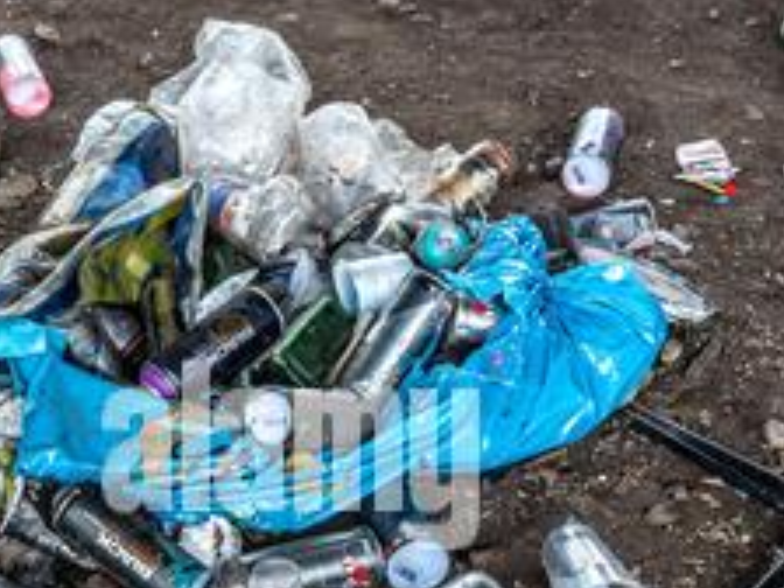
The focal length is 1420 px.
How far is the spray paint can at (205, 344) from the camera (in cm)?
325.0
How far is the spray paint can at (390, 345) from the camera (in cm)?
321.3
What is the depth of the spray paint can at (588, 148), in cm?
410.9
